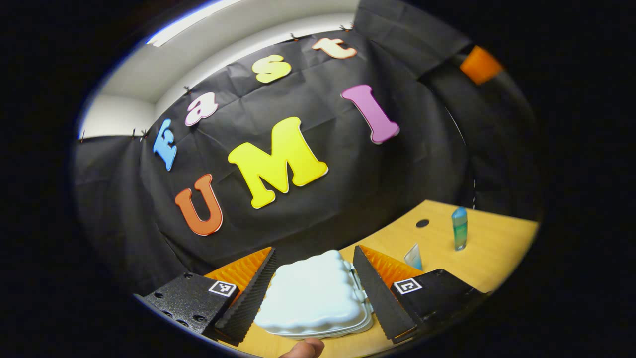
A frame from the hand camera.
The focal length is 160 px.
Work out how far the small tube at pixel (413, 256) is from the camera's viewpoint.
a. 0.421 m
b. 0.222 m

b. 0.222 m

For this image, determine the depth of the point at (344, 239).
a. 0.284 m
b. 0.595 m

b. 0.595 m

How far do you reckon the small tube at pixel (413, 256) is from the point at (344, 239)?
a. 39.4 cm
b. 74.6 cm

a. 39.4 cm

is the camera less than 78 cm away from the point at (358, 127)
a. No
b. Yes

b. Yes

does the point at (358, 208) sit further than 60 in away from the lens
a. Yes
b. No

b. No

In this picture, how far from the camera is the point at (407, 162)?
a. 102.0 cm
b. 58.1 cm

b. 58.1 cm

